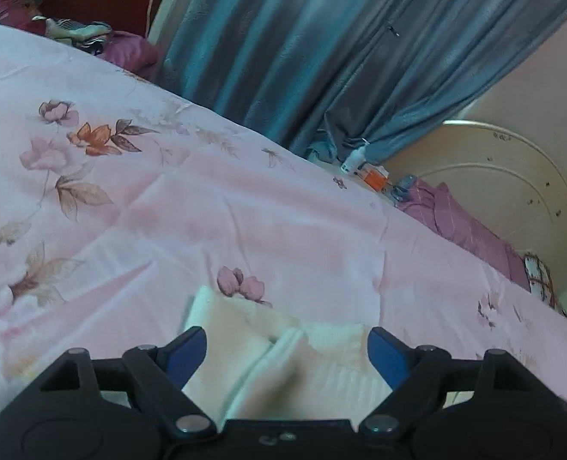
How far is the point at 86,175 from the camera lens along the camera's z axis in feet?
0.719

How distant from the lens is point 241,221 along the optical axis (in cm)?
27.6

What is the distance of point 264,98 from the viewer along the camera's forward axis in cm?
136.0

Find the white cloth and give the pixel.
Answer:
(296, 351)

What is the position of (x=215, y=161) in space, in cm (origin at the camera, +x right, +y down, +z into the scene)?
(-6.9, -7.0, 31.5)

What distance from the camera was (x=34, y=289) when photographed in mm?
152

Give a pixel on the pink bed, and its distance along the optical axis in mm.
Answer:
[168, 222], 237 mm

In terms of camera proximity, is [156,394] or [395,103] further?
[395,103]

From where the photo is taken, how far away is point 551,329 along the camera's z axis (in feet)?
1.685

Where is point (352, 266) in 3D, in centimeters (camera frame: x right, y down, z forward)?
(7.0, 3.6, 31.6)

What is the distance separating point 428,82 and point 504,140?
52.3cm

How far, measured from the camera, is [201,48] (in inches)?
47.68

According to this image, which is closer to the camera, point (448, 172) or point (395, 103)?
point (395, 103)

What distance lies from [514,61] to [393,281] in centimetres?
146.5

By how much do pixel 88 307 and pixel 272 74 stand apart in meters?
1.342

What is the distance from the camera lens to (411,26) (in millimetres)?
1076

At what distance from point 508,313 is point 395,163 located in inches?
45.59

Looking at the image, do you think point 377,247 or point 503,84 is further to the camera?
point 503,84

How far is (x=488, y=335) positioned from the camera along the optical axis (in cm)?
37.0
